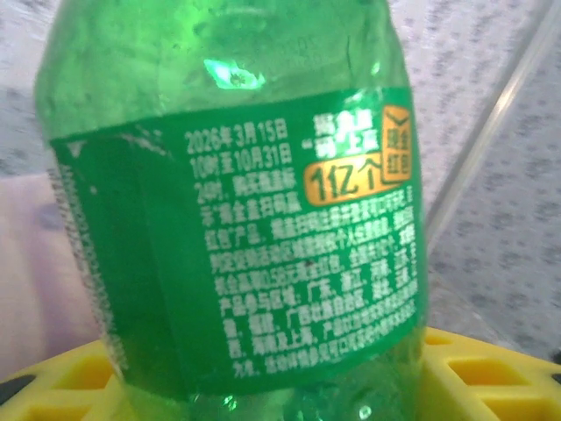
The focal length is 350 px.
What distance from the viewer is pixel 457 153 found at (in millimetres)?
780

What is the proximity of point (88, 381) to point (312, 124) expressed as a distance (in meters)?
0.069

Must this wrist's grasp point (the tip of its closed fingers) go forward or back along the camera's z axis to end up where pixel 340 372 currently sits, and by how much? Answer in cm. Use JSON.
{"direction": "back", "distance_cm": 3.7}

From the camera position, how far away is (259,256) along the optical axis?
52 mm

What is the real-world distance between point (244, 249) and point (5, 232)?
0.949 ft

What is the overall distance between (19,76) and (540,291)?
0.903 metres

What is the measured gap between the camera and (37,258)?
0.278 m

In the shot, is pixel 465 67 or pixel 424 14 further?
pixel 465 67

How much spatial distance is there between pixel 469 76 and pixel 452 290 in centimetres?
44.8

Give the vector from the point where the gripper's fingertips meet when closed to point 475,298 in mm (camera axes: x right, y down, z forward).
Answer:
(450, 172, 714)

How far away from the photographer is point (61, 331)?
13.17 inches

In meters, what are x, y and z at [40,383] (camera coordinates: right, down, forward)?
(-0.044, 0.031, 0.061)

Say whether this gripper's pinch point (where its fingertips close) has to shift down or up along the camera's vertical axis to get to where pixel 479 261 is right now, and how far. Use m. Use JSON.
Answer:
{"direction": "down", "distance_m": 0.083}

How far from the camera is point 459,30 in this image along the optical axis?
1.869 ft

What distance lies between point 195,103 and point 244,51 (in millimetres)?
11

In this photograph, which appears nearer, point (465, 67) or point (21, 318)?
point (21, 318)

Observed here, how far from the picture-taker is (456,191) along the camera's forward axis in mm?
813

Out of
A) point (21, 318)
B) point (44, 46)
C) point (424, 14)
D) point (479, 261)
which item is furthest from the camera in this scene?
point (479, 261)

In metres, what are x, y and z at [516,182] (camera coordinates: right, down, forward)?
(0.482, -0.058, 0.708)

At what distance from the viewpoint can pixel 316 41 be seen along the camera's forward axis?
0.053 metres

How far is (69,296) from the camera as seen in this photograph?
313 mm

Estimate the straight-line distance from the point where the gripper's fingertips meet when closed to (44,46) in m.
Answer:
0.383

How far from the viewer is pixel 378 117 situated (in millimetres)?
55

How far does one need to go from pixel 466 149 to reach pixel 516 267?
27.6 cm

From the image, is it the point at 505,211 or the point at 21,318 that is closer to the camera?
the point at 21,318

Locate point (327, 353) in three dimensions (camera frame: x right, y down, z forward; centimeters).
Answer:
(0.7, 2.3, 5.5)

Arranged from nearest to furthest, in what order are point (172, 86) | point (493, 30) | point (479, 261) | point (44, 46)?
point (172, 86)
point (44, 46)
point (493, 30)
point (479, 261)
